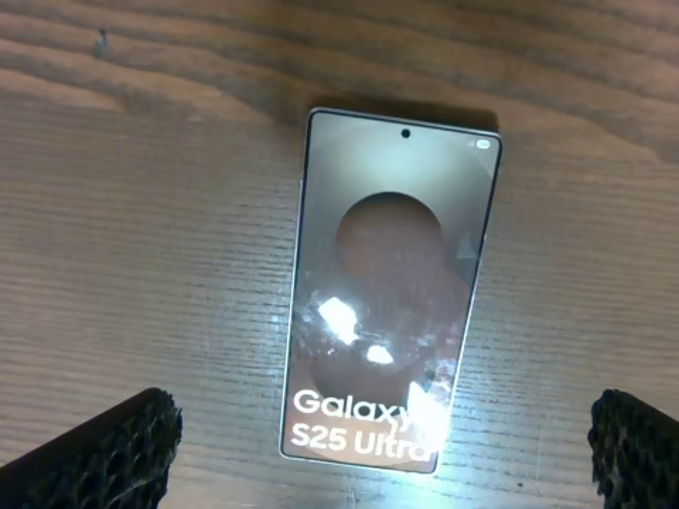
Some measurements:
(1) I'm curious how wide the phone near (x=399, y=174) is. No need to be exact.
Solution: 76 millimetres
